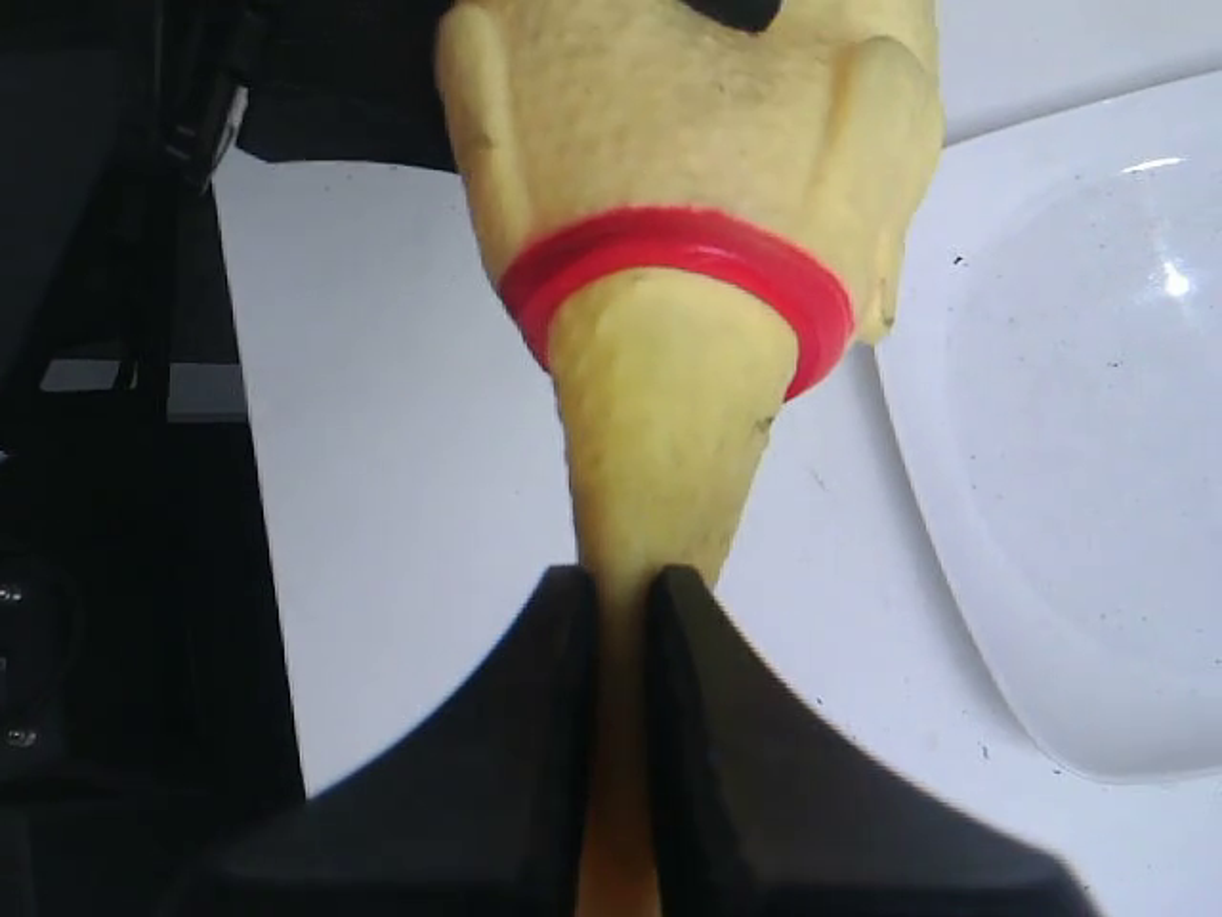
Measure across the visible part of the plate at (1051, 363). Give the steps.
Physical span ~ 23.8 cm
Edges: (1050, 117), (1050, 755)
Span in the image = 755 - 117 = 638 px
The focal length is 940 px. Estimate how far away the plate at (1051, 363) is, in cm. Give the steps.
Distance from the camera = focal length * physical span / span in the image = 940 * 23.8 / 638 = 35.1 cm
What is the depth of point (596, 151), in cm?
13.1
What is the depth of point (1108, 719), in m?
0.330
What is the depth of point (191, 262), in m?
0.559
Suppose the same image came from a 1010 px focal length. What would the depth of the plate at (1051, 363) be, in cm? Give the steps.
Distance from the camera = focal length * physical span / span in the image = 1010 * 23.8 / 638 = 37.7 cm
